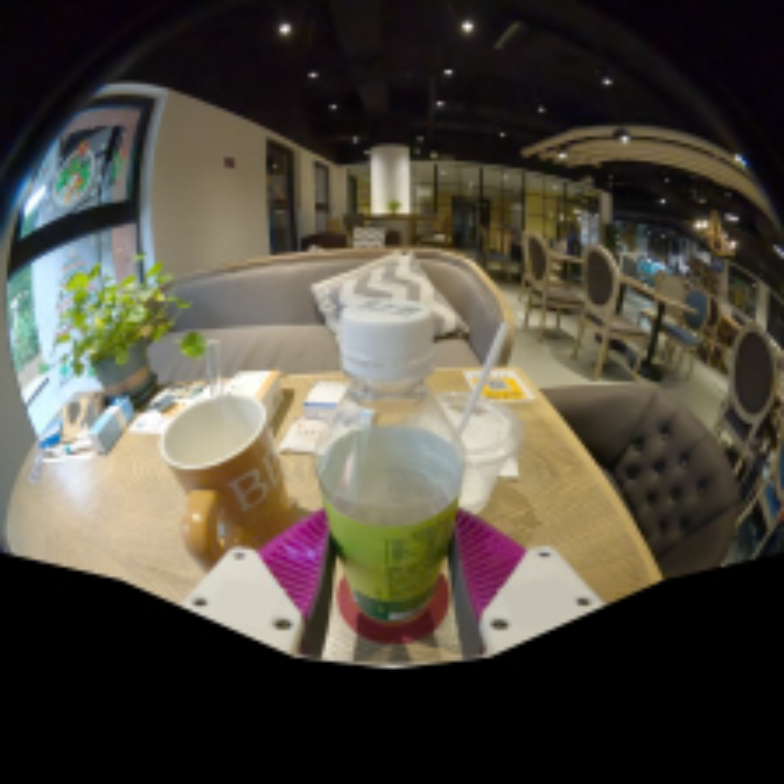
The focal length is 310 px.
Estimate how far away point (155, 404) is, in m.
0.440
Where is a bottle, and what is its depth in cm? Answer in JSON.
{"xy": [390, 460], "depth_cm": 8.8}
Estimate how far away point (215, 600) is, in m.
0.060
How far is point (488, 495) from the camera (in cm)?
24.2
